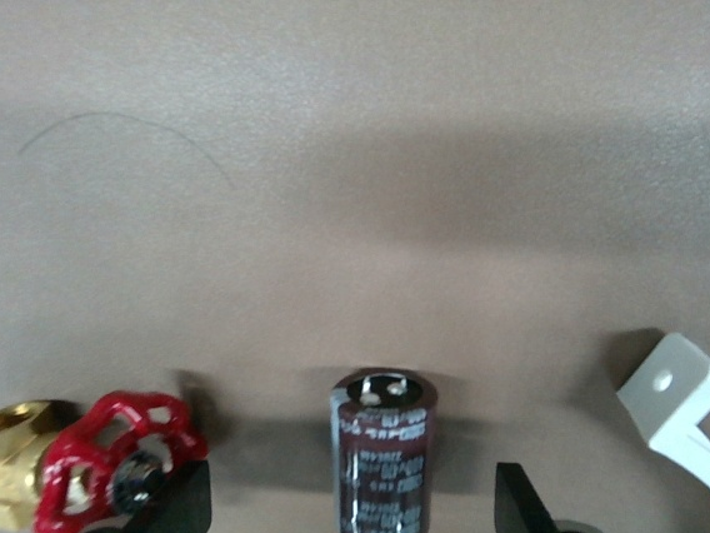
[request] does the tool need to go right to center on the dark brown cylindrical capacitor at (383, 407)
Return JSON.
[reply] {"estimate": true}
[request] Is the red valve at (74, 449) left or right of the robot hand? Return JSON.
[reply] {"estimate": "left"}
